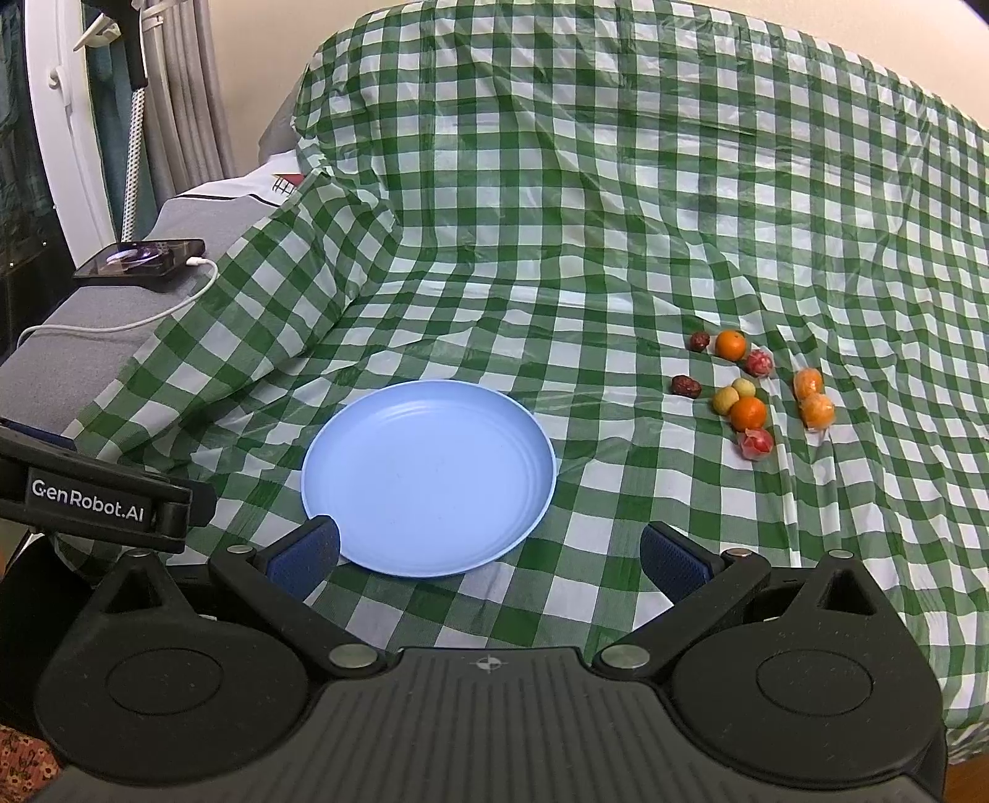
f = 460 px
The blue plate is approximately 197 mm in width.
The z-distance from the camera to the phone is 339 mm.
